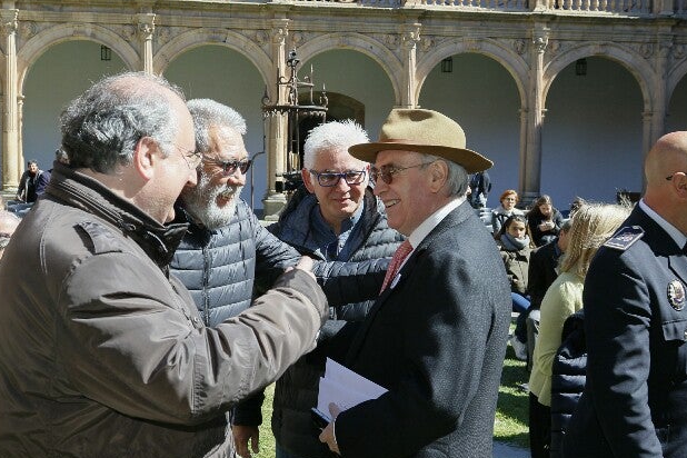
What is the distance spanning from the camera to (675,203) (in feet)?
9.10

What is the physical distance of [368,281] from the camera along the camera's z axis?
2.87 meters

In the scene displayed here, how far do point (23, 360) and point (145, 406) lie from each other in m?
0.28

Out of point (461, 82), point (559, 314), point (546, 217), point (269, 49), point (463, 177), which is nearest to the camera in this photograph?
point (463, 177)

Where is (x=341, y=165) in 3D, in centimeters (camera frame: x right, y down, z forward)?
(-1, -24, 321)

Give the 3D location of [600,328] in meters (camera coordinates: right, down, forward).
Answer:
(0.80, 0.31, 2.62)

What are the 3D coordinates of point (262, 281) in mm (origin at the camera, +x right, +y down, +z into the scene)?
(-317, 208, 3290)

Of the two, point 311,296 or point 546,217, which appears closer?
point 311,296

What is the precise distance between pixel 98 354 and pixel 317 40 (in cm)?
1829

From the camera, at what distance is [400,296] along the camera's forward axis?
231 cm

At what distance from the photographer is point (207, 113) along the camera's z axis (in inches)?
112

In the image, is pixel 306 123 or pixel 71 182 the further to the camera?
pixel 306 123

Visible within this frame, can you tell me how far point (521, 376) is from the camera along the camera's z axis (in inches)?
315

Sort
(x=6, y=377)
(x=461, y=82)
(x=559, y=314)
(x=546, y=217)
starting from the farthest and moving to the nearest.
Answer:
(x=461, y=82), (x=546, y=217), (x=559, y=314), (x=6, y=377)

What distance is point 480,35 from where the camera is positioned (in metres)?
20.1

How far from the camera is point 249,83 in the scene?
70.4ft

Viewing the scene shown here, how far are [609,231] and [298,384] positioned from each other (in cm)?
181

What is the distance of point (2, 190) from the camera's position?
61.0ft

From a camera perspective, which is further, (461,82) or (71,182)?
(461,82)

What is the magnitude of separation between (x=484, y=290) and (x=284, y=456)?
117cm

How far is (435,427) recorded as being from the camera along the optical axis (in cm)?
214

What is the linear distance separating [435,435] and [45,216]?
1.11 m

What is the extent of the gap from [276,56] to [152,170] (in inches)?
697
